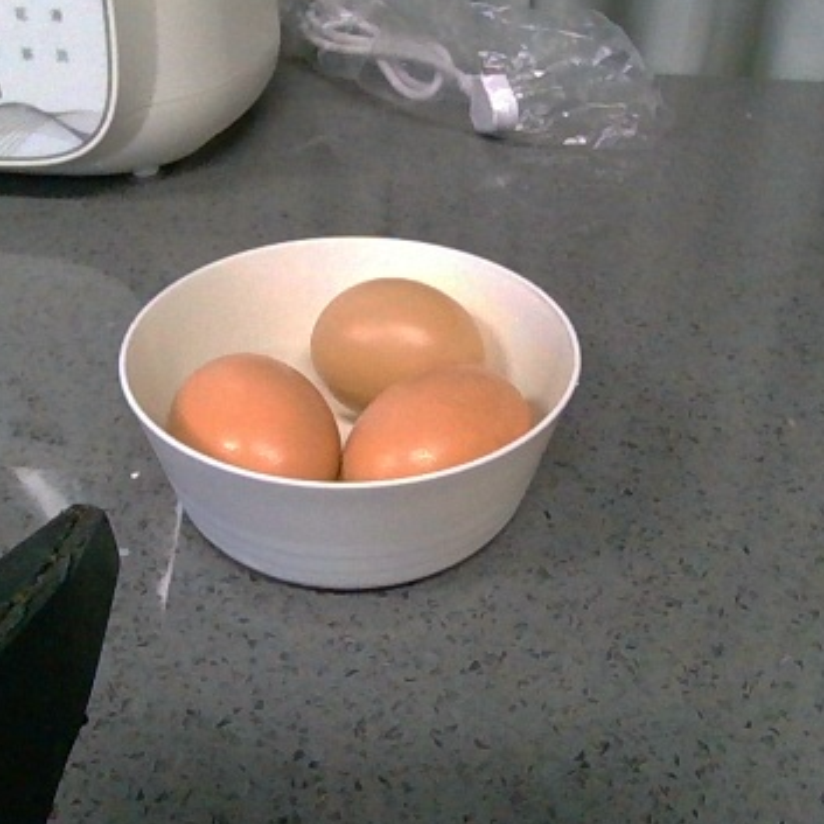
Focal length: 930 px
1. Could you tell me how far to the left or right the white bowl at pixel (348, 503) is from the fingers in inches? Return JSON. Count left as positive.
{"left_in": 0.8}
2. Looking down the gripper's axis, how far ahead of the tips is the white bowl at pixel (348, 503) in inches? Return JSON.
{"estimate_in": 3.0}
